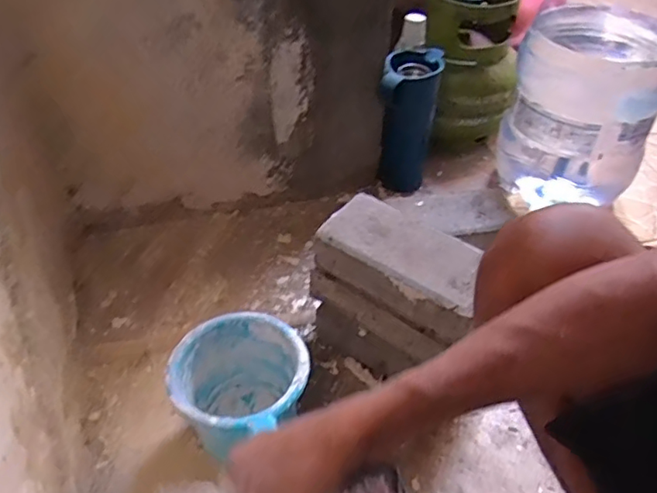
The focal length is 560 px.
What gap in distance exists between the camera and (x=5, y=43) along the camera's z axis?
0.703 metres

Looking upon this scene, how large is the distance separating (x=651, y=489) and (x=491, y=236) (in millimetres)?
519

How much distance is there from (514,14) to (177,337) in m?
0.795

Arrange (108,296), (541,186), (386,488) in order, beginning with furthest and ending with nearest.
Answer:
1. (541,186)
2. (108,296)
3. (386,488)

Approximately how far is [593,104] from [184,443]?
31.96 inches

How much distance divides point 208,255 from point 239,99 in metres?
0.242

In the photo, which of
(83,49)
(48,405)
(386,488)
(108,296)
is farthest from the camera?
(108,296)

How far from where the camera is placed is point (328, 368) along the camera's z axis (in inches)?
29.17

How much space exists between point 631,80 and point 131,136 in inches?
29.59

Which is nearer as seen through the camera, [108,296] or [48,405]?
[48,405]

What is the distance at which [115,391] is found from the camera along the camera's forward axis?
28.23 inches

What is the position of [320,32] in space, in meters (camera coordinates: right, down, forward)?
(-0.011, -0.312, 0.823)

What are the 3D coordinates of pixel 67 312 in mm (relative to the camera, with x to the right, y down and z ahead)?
(-340, 86, 753)

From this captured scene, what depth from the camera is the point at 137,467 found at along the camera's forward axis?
651mm

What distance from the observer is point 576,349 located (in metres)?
0.309

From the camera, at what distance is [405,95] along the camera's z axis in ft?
3.024

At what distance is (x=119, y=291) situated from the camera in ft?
2.721

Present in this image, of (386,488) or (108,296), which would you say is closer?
(386,488)

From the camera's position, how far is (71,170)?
0.845m

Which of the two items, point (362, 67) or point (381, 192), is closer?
point (362, 67)

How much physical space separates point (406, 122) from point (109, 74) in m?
0.479

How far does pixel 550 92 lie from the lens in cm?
93.0

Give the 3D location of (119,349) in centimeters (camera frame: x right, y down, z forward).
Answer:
(-27.3, 13.6, 75.4)
